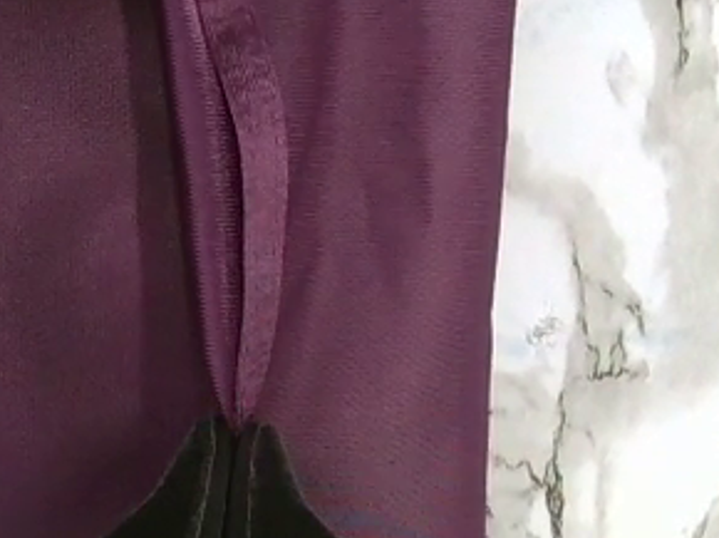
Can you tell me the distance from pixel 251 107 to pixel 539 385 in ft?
0.273

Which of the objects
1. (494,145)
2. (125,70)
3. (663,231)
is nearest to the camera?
(125,70)

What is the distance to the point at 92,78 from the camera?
0.149 metres

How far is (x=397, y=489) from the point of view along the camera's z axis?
173 mm

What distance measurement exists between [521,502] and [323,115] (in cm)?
9.1

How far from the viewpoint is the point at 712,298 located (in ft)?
0.679

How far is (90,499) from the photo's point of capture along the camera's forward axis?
159 millimetres

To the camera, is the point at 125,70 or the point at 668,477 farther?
the point at 668,477

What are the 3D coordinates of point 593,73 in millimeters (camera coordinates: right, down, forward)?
(43, -36, 188)

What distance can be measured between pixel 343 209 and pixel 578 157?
5.3 cm

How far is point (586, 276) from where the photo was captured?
19.5cm

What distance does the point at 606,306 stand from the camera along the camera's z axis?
0.198 metres

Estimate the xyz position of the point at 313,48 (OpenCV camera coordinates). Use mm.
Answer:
(-8, -35, 158)

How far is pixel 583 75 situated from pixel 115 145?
0.089 metres

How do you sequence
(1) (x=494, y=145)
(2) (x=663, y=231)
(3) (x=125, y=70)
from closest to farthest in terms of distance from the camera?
(3) (x=125, y=70) → (1) (x=494, y=145) → (2) (x=663, y=231)

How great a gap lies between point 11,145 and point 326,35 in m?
0.053

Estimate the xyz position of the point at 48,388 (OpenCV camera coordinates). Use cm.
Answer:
(-5.1, 1.9, 15.4)

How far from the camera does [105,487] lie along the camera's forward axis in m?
0.159

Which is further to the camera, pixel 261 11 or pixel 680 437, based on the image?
pixel 680 437

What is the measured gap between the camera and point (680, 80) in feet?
0.640

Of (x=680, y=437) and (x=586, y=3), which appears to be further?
(x=680, y=437)

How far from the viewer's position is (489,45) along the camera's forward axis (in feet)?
0.557

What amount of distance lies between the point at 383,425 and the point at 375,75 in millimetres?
59
